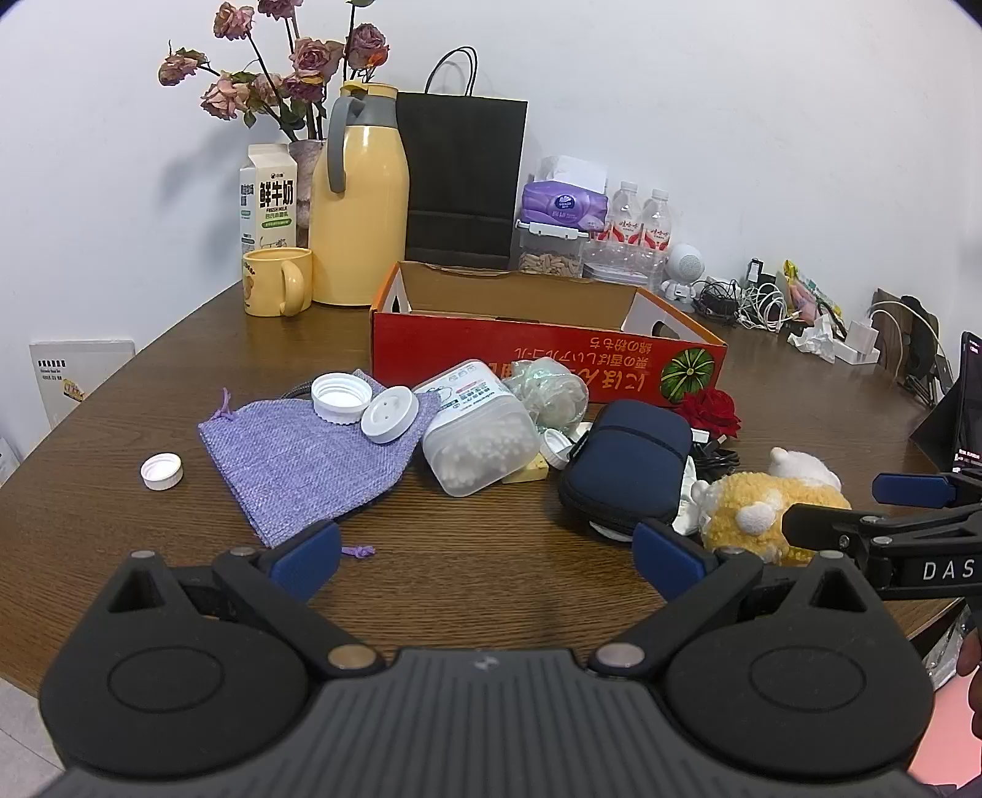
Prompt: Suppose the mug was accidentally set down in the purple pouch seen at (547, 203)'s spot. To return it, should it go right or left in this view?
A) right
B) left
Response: B)

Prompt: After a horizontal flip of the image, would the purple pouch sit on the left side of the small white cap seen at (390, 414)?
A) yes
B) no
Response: A)

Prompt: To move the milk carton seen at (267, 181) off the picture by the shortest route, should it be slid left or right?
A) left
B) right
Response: A)

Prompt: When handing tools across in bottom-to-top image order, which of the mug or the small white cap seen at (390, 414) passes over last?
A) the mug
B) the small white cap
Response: A)

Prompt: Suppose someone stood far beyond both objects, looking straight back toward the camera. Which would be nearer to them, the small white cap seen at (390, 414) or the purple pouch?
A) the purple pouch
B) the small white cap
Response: A)

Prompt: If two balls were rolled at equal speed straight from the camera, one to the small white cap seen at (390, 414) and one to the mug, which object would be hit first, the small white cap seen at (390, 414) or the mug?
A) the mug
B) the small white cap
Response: B)

